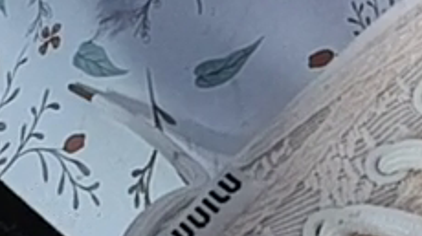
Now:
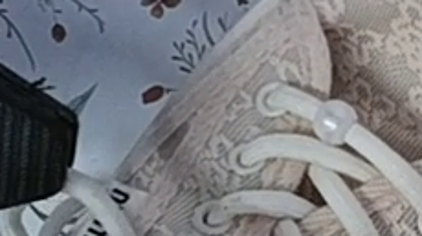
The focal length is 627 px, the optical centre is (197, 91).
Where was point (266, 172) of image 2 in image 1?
[405, 186]
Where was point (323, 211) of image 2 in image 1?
out of view
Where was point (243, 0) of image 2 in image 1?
out of view
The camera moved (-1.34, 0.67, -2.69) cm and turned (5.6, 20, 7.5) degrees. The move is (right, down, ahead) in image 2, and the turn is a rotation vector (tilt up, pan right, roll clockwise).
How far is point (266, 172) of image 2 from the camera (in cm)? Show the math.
Same point in image 1: (405, 186)
Lens distortion: too large to triangulate
Depth: about 13.3 cm
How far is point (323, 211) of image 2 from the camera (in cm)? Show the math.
Same point in image 1: out of view, so can't triangulate
Depth: about 12.6 cm
